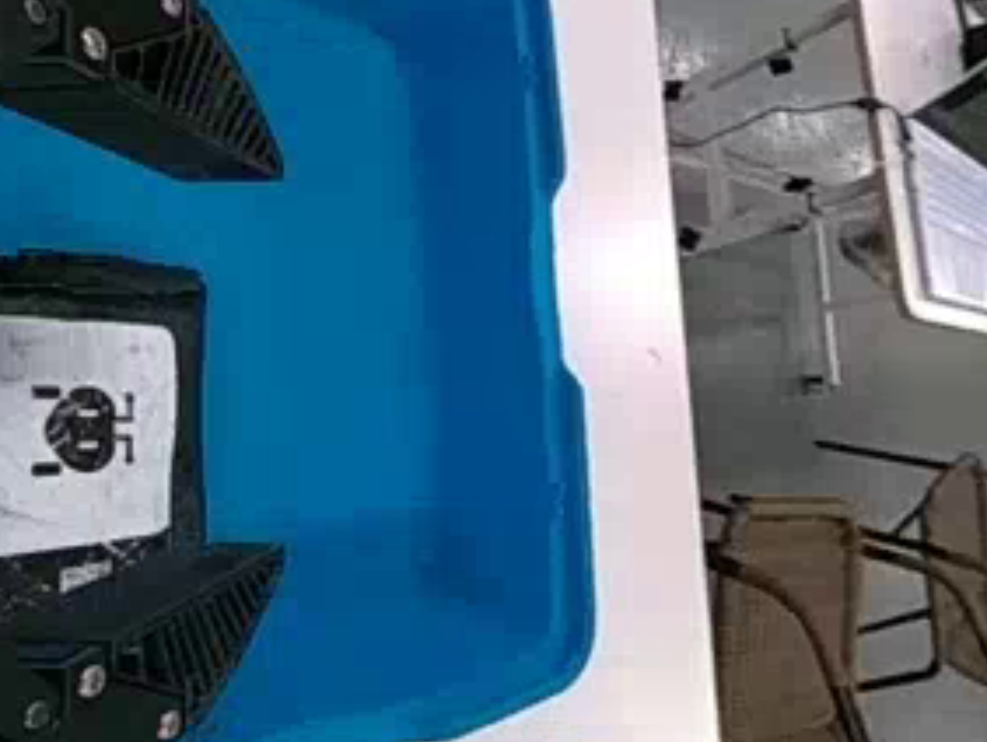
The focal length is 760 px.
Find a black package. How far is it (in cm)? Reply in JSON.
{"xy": [57, 334], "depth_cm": 21.5}
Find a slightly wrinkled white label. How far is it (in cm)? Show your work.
Location: (75, 383)
Endpoints: (73, 323), (73, 544)
Apparent size = 544 − 323 = 221 px
Physical size ≈ 6.3 cm
Depth = focal length × physical size ÷ apparent size = 760 × 6.3 ÷ 221 = 21.7 cm
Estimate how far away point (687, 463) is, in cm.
48.7
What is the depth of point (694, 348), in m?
1.836
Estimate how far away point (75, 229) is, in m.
0.259
